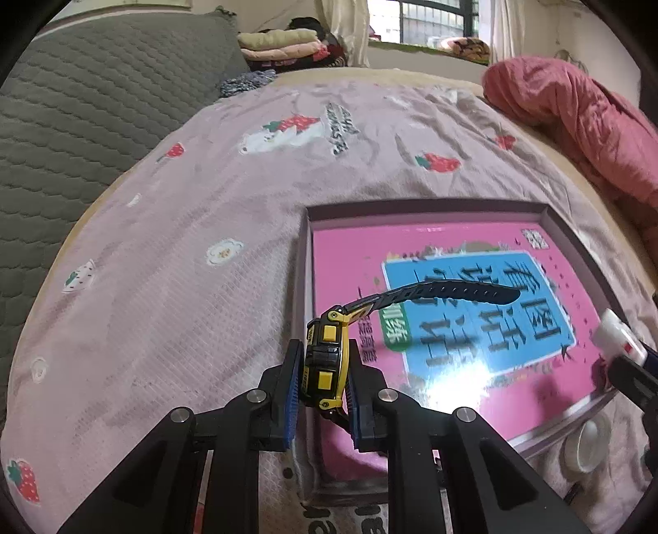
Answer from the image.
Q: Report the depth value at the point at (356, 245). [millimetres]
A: Roughly 227 mm.
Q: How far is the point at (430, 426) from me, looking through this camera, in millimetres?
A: I'd estimate 65 mm.
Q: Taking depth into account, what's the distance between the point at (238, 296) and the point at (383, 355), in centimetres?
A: Around 12.0 cm.
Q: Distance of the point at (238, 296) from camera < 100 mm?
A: No.
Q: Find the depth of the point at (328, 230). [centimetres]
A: Maybe 24.0 cm.
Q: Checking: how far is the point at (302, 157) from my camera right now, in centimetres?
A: It's 33.2 cm away.
